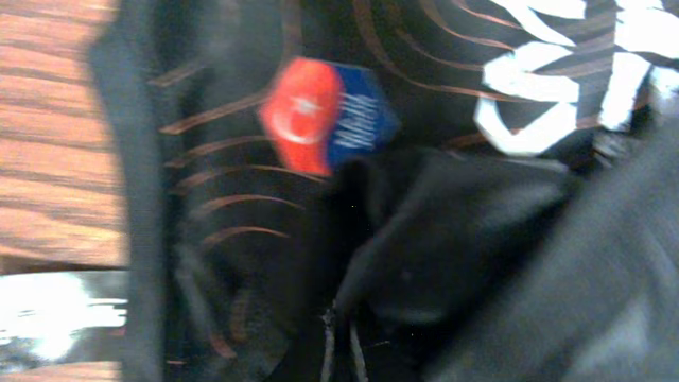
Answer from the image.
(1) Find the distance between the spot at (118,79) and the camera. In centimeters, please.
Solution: 10.7 centimeters
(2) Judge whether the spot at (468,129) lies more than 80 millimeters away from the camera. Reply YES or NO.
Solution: YES
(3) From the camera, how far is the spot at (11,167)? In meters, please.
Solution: 0.108 meters
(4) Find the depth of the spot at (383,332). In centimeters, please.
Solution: 7.1 centimeters
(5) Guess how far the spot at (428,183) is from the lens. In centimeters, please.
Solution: 11.1 centimeters
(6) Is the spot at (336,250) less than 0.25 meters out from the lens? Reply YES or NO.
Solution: YES
